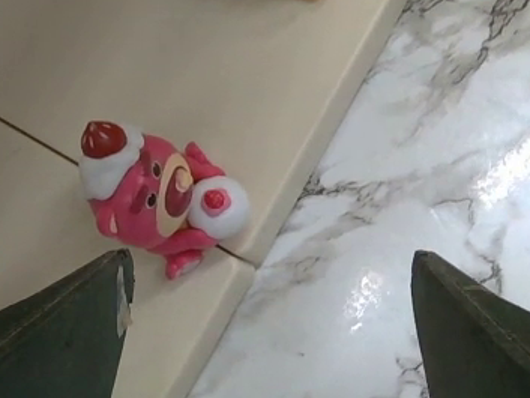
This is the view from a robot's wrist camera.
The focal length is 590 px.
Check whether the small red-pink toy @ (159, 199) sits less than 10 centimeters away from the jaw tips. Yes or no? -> Yes.
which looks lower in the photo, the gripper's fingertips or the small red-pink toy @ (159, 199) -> The gripper's fingertips.
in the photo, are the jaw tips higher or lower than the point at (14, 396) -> Higher.
